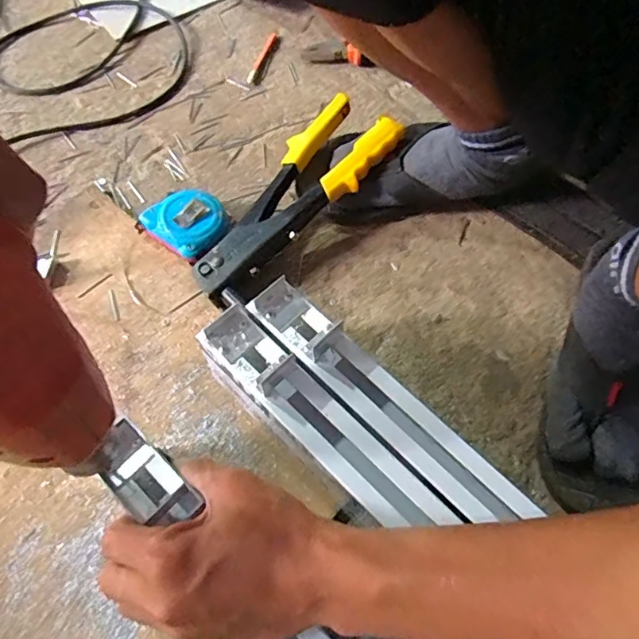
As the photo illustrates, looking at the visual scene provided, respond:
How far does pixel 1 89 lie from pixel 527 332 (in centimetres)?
63.3

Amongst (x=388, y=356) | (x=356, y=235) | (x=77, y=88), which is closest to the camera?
(x=388, y=356)

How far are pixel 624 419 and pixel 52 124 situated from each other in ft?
2.099

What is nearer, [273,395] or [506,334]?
[273,395]

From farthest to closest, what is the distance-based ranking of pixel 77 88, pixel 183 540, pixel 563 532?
pixel 77 88 → pixel 183 540 → pixel 563 532

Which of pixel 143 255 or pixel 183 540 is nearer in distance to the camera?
pixel 183 540

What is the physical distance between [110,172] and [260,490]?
412 mm

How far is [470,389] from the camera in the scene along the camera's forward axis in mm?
465

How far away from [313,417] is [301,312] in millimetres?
72

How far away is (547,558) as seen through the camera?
223mm

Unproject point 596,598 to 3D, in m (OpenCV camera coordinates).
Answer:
(0.105, 0.105, 0.206)

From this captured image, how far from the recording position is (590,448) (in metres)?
0.414

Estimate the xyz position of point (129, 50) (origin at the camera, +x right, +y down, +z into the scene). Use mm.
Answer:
(-232, -331, 645)

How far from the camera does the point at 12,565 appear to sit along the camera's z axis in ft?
1.311

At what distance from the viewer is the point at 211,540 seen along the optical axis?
0.907 feet

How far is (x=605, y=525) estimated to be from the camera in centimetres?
22.4

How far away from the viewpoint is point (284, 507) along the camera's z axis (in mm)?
296

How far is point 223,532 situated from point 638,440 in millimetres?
328

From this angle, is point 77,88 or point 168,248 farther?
point 77,88

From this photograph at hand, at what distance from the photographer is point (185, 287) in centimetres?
50.0

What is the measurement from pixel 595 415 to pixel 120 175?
20.04 inches

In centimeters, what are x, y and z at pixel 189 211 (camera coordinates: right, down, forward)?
(-12.3, -10.4, 50.7)

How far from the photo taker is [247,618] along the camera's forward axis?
27.9 centimetres
